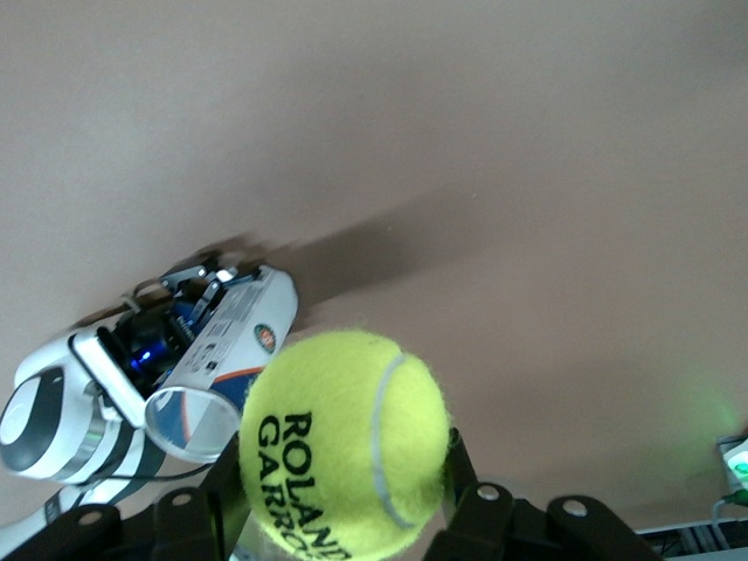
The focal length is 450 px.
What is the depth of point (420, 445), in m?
0.123
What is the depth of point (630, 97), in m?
0.369
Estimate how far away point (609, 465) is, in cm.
62.5
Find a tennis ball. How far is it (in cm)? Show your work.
Position in the image: (344, 433)
Endpoints: (240, 445), (447, 445)
Span in the image = 447 - 240 = 207 px
Real span: about 5.9 cm
Depth = focal length * real span / span in the image = 450 * 5.9 / 207 = 12.8 cm
